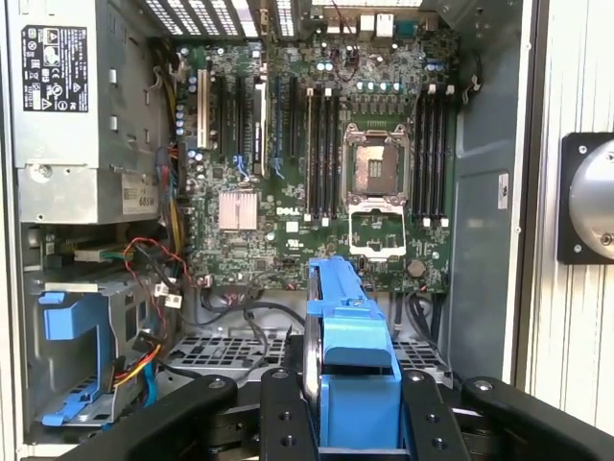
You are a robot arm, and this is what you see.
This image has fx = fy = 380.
### How far from the camera would you say the motherboard at [317, 173] is?
[A] 75.3 centimetres
[B] 43.8 centimetres
[C] 129.7 centimetres
[D] 223.3 centimetres
B

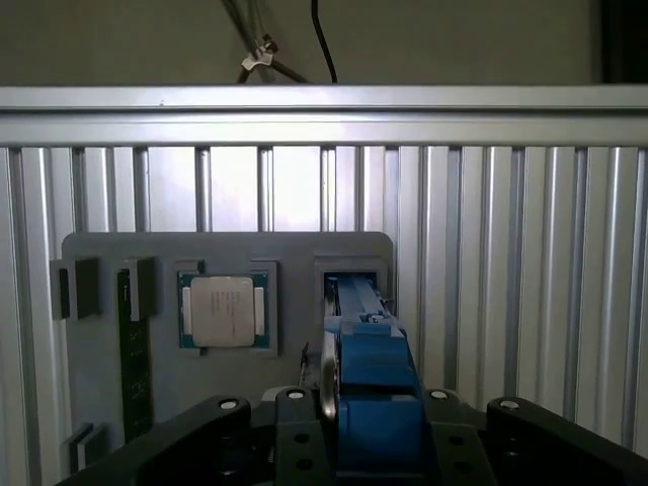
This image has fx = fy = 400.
### How far from the camera would you say the tray at [295, 254] is?
[A] 35.9 centimetres
[B] 24.5 centimetres
B

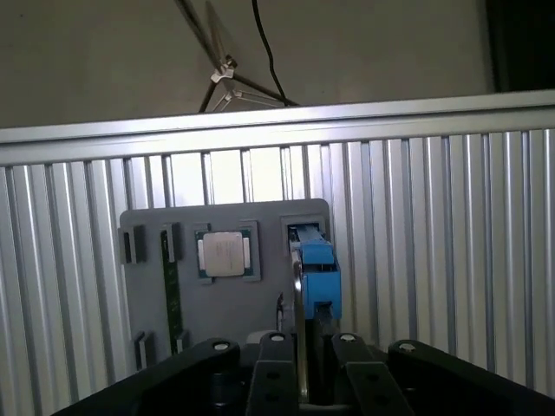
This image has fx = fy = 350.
### How far from the camera would you say the chip at [224, 255] is?
[A] 32.1 centimetres
[B] 19.4 centimetres
A

